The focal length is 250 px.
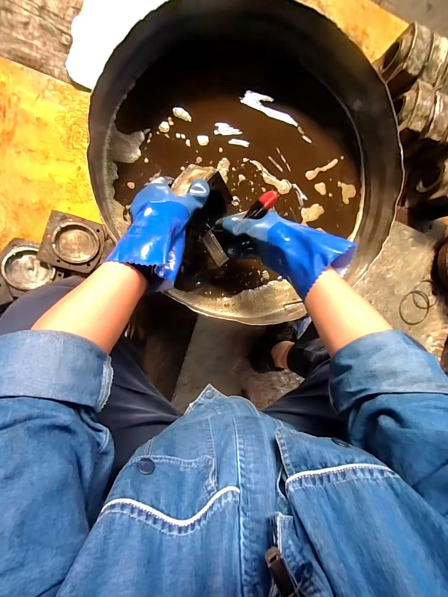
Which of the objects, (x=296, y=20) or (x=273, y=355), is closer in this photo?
(x=296, y=20)

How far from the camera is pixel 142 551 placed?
170 mm

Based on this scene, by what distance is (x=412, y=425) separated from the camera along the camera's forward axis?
22.6 centimetres

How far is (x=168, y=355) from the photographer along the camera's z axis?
85.3 cm

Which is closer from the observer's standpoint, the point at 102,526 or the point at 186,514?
the point at 102,526

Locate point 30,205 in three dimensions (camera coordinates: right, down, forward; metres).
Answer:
(-0.604, -0.292, 0.781)

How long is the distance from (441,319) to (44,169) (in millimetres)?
1534

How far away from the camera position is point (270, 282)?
1.871ft

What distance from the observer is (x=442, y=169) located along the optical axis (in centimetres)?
83.6

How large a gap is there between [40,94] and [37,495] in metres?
1.038

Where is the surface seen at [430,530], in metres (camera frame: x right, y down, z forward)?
(0.139, 0.156, 0.174)

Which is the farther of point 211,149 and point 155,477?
point 211,149

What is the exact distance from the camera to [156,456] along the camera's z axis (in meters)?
0.248

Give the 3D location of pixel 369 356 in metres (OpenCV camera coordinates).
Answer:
(0.158, 0.063, 0.277)

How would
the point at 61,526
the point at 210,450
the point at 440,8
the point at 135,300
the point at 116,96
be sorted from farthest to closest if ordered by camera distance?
1. the point at 440,8
2. the point at 116,96
3. the point at 135,300
4. the point at 210,450
5. the point at 61,526

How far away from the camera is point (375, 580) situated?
163 millimetres

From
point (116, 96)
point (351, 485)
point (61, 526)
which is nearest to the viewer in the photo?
point (61, 526)

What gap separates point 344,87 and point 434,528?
28.39 inches

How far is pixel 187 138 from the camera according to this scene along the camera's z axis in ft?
1.658

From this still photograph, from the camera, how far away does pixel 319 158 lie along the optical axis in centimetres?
57.4

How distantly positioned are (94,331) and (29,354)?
0.193 ft

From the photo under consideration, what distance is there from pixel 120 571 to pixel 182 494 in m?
0.075

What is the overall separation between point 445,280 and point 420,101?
627 mm
